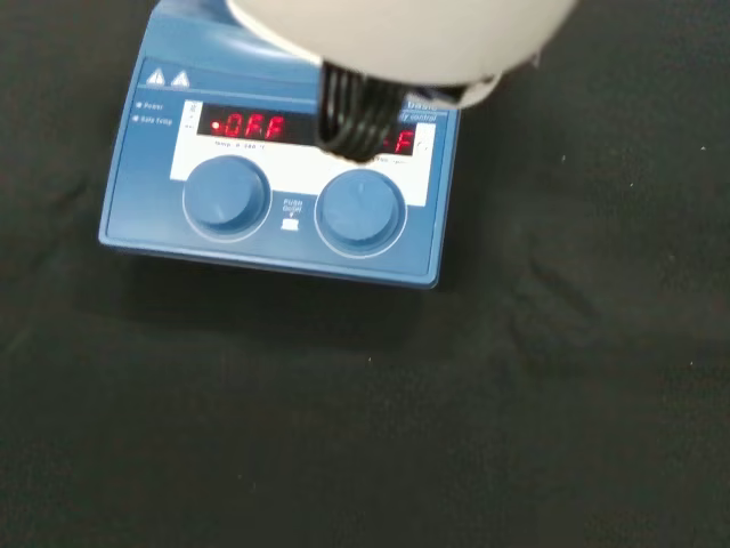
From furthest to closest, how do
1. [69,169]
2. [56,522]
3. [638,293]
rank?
[69,169] > [638,293] > [56,522]

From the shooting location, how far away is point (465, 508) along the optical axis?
0.946 ft

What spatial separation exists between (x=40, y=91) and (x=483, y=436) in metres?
0.321

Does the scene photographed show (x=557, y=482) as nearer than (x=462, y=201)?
Yes

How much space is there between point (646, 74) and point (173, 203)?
0.275 metres

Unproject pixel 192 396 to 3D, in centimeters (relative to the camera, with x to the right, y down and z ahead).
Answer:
(-7.9, 5.5, 31.6)

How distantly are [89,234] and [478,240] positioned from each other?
7.85 inches

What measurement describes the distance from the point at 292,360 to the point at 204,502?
2.81 inches

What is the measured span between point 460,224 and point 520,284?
45 millimetres

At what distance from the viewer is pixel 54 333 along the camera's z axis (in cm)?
33.4

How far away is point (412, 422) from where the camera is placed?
307mm

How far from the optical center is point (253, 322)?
333 mm

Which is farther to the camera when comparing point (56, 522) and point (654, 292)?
point (654, 292)

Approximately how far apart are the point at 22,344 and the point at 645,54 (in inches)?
14.66

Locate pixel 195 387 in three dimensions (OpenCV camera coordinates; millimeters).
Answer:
(-78, 51, 318)

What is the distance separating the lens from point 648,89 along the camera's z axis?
0.399 m

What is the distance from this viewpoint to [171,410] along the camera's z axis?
0.313m

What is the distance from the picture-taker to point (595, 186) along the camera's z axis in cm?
36.6

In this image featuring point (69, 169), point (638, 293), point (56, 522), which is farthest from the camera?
point (69, 169)

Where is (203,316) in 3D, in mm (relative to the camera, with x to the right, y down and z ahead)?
(-79, 20, 335)

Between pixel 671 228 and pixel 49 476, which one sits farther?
pixel 671 228

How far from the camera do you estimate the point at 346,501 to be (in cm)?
29.1

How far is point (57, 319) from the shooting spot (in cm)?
33.8
